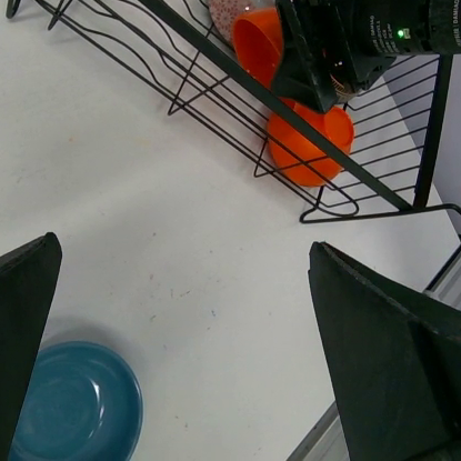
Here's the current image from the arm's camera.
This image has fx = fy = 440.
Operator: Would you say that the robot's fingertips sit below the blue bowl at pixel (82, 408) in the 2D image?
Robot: No.
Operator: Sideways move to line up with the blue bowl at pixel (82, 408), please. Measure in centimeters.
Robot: From here, 9.3 cm left.
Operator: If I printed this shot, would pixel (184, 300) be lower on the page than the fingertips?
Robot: Yes.
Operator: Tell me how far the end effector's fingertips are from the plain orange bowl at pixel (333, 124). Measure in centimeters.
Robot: 39.0 cm in a straight line.
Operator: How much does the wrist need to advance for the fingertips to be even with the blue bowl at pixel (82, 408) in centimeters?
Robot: Something like 1.1 cm.
